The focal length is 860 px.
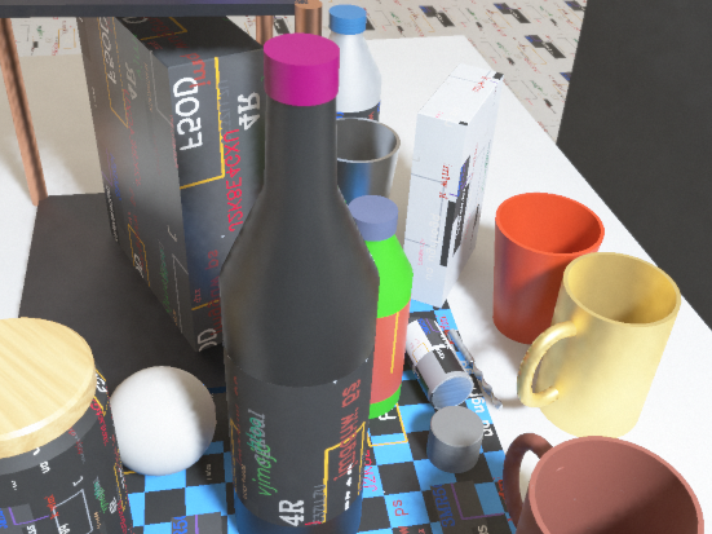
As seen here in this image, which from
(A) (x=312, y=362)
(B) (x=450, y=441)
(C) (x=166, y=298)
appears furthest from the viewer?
(C) (x=166, y=298)

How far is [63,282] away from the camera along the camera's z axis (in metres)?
0.677

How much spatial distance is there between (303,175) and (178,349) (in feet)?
0.993

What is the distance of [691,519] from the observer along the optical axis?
407mm

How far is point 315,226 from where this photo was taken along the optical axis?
1.214 feet

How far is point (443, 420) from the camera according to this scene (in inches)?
21.72

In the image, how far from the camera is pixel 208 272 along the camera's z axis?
58.6 centimetres

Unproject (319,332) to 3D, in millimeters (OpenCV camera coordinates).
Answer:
(-16, 29, 384)

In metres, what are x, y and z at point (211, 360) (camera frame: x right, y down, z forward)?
(-0.103, 0.066, 0.617)

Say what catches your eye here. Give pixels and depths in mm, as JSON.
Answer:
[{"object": "box", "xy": [177, 150], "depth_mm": 519}, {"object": "mug", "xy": [598, 515], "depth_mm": 470}, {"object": "ball", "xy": [162, 420], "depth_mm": 504}]

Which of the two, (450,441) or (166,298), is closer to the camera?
(450,441)

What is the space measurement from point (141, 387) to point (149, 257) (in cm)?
15.9

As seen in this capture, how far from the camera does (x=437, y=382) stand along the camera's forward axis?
0.578 metres

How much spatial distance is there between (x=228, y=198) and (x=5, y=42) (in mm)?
250

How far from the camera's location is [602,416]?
567 mm

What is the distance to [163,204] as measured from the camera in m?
0.575

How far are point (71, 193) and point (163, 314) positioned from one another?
201 millimetres
